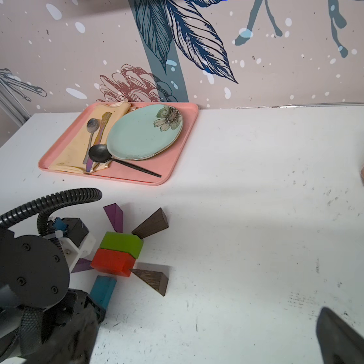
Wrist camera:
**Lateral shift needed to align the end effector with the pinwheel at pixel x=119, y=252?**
Left: 14.5 centimeters.

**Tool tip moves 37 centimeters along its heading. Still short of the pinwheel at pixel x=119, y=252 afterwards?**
No.

